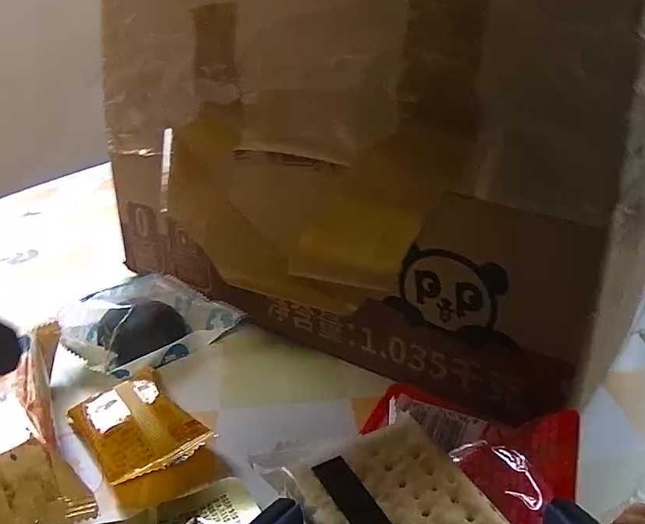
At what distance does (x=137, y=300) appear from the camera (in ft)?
0.930

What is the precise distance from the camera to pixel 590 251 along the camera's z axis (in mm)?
168

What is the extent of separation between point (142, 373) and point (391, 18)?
0.564 feet

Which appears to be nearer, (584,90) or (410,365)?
(584,90)

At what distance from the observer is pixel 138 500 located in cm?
18.5

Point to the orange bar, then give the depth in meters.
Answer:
(7, 452), 0.166 meters

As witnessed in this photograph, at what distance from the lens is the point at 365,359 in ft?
0.812

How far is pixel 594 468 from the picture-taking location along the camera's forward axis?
0.184m

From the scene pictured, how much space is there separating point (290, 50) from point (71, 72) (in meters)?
1.134

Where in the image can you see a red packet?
[503,460]

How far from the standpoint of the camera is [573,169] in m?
0.163

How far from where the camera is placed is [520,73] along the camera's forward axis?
0.163 metres

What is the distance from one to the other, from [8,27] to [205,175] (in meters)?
1.208

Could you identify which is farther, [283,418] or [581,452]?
[283,418]

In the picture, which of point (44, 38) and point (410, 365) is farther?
point (44, 38)

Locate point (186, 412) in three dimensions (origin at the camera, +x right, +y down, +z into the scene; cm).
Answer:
(-5.5, 5.7, 21.9)

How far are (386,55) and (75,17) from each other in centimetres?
117.9

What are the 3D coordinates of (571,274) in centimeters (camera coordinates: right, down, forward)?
(7.9, 0.2, 17.3)

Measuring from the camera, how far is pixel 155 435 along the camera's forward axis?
0.673 ft
